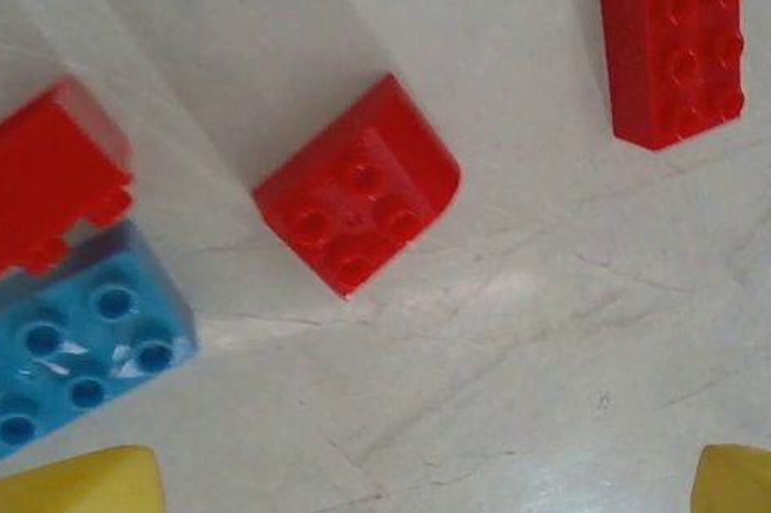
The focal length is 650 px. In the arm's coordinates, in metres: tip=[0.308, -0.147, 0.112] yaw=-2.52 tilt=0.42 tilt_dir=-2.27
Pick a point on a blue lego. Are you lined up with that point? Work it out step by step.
Blue lego: pixel (35, 371)
Spot straight below the gripper: (285, 255)
Offset right in the picture: about -0.059 m
Offset up in the picture: about -0.010 m
Picture right, in the arm's axes = (cos(yaw), sin(yaw)) = (cos(-2.52), sin(-2.52)) = (-0.813, -0.582)
Picture up, in the arm's axes = (-sin(yaw), cos(yaw)) = (0.582, -0.813)
Move = offset right * picture right + offset up * picture up = -0.059 * (-0.813, -0.582) + (-0.010) * (0.582, -0.813) = (0.042, 0.042) m
New position = tip + move = (0.308, -0.147) + (0.042, 0.042) = (0.350, -0.105) m
Length of the move = sqrt(0.042^2 + 0.042^2) = 0.059 m
Lined up (within 0.02 m)? 0.059 >= 0.02, so no
